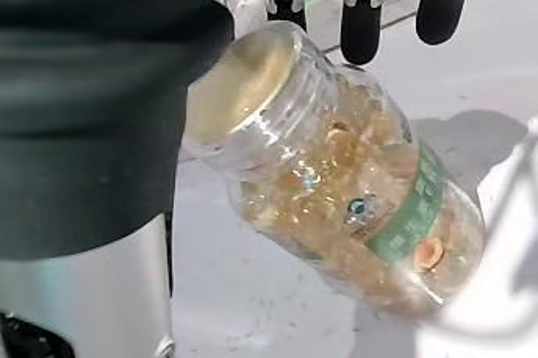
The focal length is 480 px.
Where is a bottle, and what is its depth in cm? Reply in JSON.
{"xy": [332, 177], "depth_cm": 12.2}
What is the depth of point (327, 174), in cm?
12.1
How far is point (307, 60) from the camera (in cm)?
11.2
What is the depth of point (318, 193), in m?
0.122
